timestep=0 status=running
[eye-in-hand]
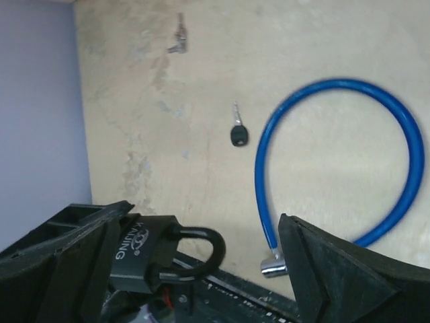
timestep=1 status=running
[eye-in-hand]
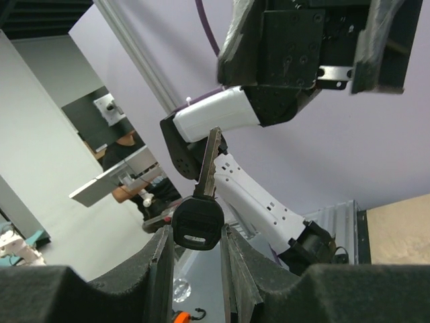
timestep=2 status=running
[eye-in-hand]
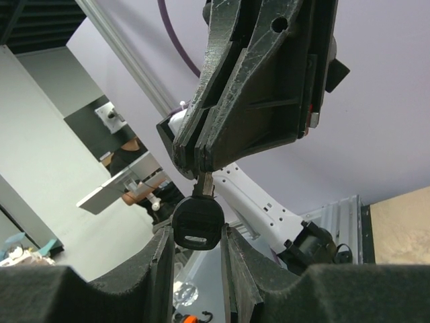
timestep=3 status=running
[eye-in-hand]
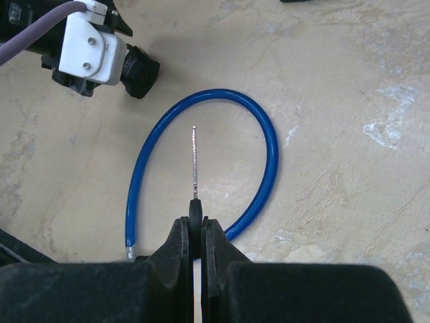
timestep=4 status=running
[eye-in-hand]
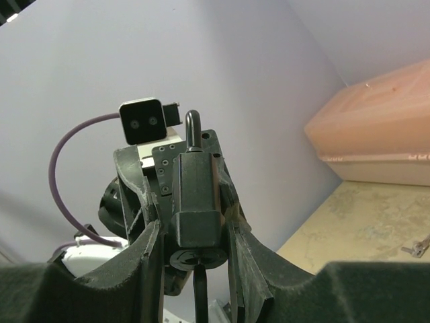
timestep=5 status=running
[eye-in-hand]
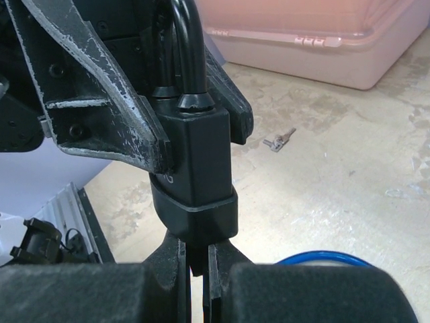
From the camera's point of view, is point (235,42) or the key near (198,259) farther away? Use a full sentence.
Measured from the camera, the farther of the key near (198,259) and point (235,42) is point (235,42).
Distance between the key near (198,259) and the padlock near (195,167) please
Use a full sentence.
The vector from the key near (198,259) to the padlock near (195,167) has a length of 4.0 cm.
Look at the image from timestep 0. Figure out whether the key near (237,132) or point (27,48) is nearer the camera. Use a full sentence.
Of the key near (237,132) and point (27,48), the one nearer the lens is the key near (237,132).
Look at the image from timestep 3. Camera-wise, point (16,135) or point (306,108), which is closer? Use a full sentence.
For point (16,135) versus point (306,108), closer to the camera is point (306,108).
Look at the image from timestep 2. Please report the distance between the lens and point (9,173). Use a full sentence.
The distance from the camera to point (9,173) comes out to 207.8 cm.
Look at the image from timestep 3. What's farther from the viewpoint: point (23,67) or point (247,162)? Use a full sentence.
Of point (23,67) and point (247,162), the one sitting further away is point (23,67).
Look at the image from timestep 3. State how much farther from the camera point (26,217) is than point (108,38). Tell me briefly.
Depth-wise, point (26,217) exceeds point (108,38) by 22.8 cm.
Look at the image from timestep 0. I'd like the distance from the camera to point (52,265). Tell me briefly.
Point (52,265) has a depth from the camera of 8.3 cm.
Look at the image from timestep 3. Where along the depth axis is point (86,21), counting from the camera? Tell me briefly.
The range from the camera to point (86,21) is 22.8 cm.
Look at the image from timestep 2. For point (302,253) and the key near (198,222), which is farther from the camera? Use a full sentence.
Of point (302,253) and the key near (198,222), the one farther from the camera is point (302,253).
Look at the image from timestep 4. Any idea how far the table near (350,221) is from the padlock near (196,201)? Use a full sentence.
The distance separating the table near (350,221) and the padlock near (196,201) is roughly 71.4 cm.
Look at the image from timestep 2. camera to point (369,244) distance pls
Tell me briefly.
The camera is separated from point (369,244) by 60.1 cm.
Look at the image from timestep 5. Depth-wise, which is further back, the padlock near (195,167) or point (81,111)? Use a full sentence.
As for the padlock near (195,167) and point (81,111), the farther away is point (81,111).
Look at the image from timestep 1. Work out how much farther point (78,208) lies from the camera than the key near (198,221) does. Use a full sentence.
Relative to the key near (198,221), point (78,208) is further back by 220.3 cm.
